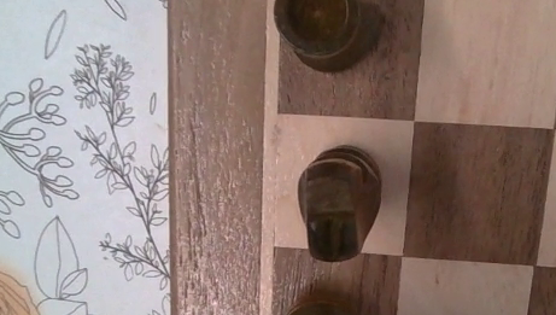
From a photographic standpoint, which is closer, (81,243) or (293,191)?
(293,191)

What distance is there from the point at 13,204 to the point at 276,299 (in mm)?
88

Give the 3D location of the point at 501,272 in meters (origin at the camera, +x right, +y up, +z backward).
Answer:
(0.051, -0.026, -0.111)

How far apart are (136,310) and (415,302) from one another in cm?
8.5

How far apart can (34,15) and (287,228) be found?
0.304 feet

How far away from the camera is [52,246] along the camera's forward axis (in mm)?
158

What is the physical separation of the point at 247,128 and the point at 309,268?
0.035 m

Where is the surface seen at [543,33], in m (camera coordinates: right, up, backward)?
(0.055, 0.026, -0.105)

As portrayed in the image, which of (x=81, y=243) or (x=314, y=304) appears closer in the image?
(x=314, y=304)

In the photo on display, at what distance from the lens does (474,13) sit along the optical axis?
107 mm

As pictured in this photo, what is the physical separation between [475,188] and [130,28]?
0.099m

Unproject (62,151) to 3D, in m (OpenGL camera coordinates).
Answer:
(-0.061, 0.001, -0.154)

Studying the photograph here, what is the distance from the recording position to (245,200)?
12.1cm

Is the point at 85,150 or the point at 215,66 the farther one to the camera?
the point at 85,150

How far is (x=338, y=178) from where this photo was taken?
0.081 m

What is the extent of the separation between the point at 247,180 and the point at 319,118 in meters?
0.022

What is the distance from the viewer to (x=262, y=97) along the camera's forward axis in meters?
0.117

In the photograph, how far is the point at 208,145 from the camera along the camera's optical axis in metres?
0.121

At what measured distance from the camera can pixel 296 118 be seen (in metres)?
0.116

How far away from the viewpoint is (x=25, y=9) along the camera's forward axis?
0.493ft

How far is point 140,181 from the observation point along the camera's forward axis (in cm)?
15.1
